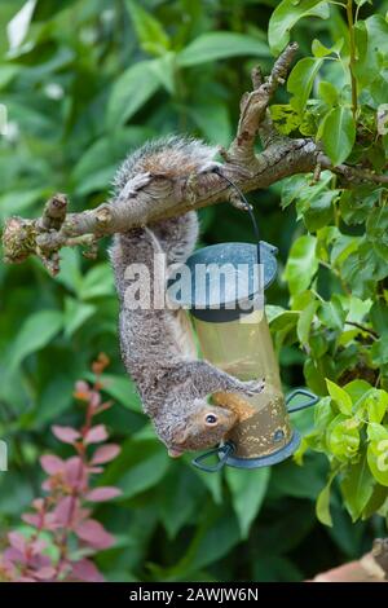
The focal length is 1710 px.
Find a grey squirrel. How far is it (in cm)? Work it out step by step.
Pixel: (170, 329)
Edges: (149, 142), (185, 450)
Apparent size = √((185 - 149)² + (450 - 142)²) = 310 px
Physical size ≈ 29.5 cm
Distance = focal length · physical size / apparent size = 1710 · 29.5 / 310 = 162.7 cm
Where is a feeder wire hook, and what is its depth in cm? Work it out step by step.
Pixel: (246, 207)
Edges: (219, 167), (260, 263)
Apparent size = √((260 - 219)² + (263 - 167)²) = 104 px
Physical size ≈ 9.3 cm
Distance = focal length · physical size / apparent size = 1710 · 9.3 / 104 = 152.9 cm
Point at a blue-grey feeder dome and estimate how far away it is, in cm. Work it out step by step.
Pixel: (225, 281)
Edges: (173, 303), (276, 259)
Apparent size = √((276 - 173)² + (303 - 259)²) = 112 px
Physical size ≈ 10.4 cm
Distance = focal length · physical size / apparent size = 1710 · 10.4 / 112 = 158.8 cm
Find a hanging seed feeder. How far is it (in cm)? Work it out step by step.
Pixel: (242, 351)
Edges: (224, 245), (263, 465)
Apparent size = √((263 - 224)² + (465 - 245)²) = 223 px
Physical size ≈ 21.3 cm
Distance = focal length · physical size / apparent size = 1710 · 21.3 / 223 = 163.3 cm
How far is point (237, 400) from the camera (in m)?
1.628
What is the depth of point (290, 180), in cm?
162.4
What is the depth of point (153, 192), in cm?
154.1
